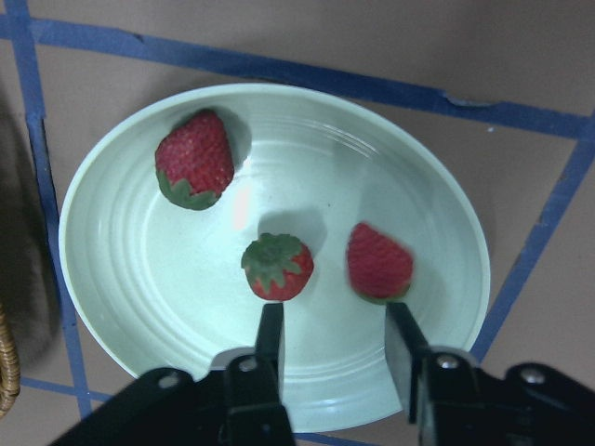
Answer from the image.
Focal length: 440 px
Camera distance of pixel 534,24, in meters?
About 0.156 m.
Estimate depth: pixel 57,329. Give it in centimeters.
About 26.5 cm.
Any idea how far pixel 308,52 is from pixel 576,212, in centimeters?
About 13.6 cm.
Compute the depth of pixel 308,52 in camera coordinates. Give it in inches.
About 6.6 in.
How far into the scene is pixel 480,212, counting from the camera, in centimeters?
About 19.6 cm.
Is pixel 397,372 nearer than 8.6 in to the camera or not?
Yes.
